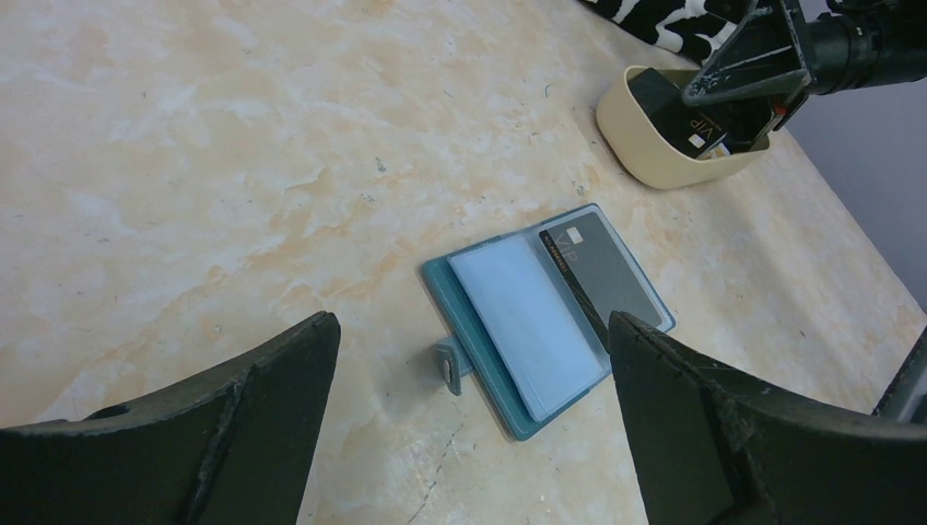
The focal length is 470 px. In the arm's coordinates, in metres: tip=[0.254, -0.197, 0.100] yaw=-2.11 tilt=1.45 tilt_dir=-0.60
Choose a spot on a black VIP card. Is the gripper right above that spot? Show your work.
Black VIP card: pixel (607, 287)
Spot straight below the gripper: (387, 397)
Gap right in the picture: about 0.130 m
Gap up in the picture: about 0.083 m
Picture right, in the arm's axes = (cos(yaw), sin(yaw)) = (cos(-2.11), sin(-2.11)) = (-0.513, -0.858)
Picture up, in the arm's axes = (-sin(yaw), cos(yaw)) = (0.858, -0.513)
Move = gap right * picture right + gap up * picture up = 0.130 * (-0.513, -0.858) + 0.083 * (0.858, -0.513) = (0.005, -0.154) m
New position = tip + move = (0.254, -0.197) + (0.005, -0.154) = (0.259, -0.351) m
Length of the move = sqrt(0.005^2 + (-0.154)^2) = 0.154 m
Lined up (within 0.02 m)? 0.154 >= 0.02, so no
